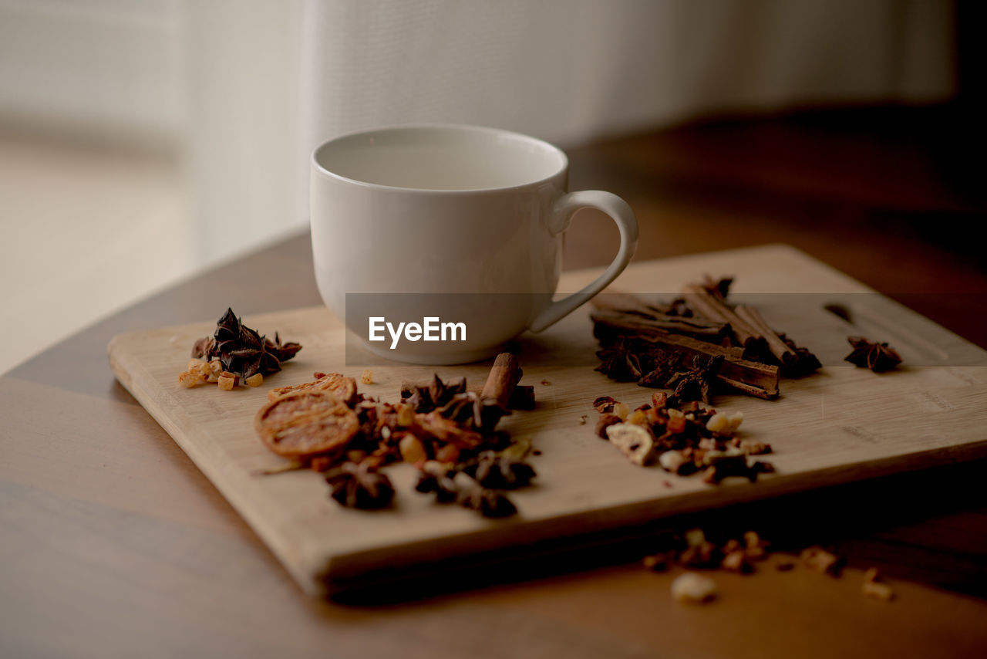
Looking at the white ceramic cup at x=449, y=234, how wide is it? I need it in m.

About 0.110 meters.

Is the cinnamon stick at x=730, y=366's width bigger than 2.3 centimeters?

No.

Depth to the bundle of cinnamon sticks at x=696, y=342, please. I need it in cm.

Approximately 50.0 centimeters.

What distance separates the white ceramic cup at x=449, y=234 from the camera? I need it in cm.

Roughly 45.8 centimeters from the viewpoint.

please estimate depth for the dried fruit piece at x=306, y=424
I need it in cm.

I'd estimate 43.5 centimeters.

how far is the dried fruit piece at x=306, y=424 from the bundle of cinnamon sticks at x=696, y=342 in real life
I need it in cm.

14.8 centimeters or so.

